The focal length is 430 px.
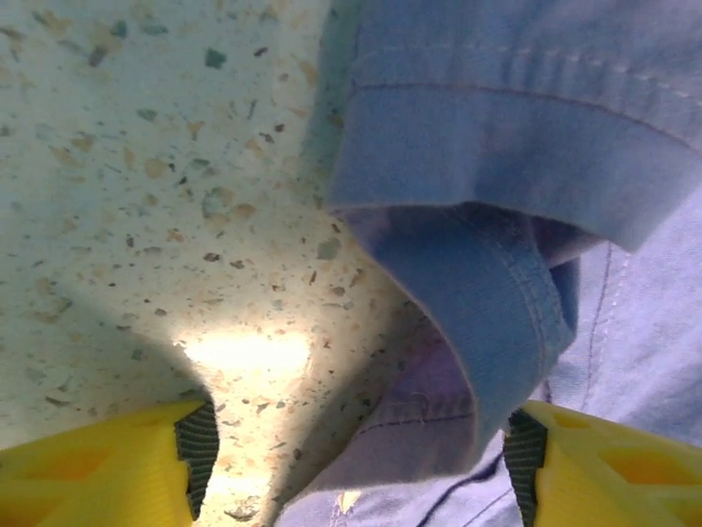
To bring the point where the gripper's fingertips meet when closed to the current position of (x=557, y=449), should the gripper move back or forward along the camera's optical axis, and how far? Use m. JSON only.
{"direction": "back", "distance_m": 0.025}

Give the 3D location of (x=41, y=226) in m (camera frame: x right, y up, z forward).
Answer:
(-0.049, 0.006, 0.067)

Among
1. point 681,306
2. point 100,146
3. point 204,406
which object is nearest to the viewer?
point 100,146

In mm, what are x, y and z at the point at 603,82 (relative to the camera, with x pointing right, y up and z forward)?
(41, 29, 69)

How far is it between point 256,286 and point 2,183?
1.67 inches

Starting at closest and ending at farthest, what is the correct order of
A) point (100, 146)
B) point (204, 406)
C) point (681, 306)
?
point (100, 146) → point (204, 406) → point (681, 306)

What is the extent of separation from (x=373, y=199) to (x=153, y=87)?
38 millimetres

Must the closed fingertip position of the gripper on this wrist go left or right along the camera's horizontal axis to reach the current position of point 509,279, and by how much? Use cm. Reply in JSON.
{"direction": "right", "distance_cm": 2.6}

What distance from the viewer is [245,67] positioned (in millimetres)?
67

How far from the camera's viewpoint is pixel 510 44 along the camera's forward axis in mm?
66

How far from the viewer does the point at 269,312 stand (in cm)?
8.6

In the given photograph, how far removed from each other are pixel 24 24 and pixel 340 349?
77mm

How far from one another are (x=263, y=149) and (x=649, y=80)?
0.214 feet

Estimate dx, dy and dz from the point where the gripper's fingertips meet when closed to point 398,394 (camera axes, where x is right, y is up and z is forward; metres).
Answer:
(0.010, 0.003, 0.010)

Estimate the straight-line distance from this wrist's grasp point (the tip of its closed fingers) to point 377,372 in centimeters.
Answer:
1.4

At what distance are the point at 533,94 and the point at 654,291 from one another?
91 mm

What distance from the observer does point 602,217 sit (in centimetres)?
7.2

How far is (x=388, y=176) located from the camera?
7.0cm

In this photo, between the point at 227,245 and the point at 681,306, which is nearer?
the point at 227,245

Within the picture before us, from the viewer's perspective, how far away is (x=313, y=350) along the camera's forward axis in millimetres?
94

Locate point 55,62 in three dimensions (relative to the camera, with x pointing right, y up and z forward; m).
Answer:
(-0.041, 0.028, 0.059)

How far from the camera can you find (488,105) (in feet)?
0.23

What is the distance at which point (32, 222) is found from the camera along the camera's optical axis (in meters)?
0.07

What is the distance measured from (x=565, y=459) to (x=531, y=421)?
0.041 feet

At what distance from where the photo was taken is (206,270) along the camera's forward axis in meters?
0.08
